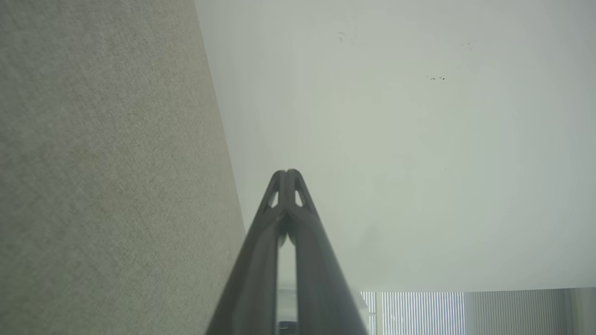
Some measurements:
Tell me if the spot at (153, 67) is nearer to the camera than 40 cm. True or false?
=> true
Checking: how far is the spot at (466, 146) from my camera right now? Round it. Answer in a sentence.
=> It's roughly 65 cm from the lens.
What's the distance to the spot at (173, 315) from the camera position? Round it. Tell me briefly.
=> Somewhere near 22 cm.
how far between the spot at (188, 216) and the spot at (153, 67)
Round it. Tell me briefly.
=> Estimated: 15 cm.
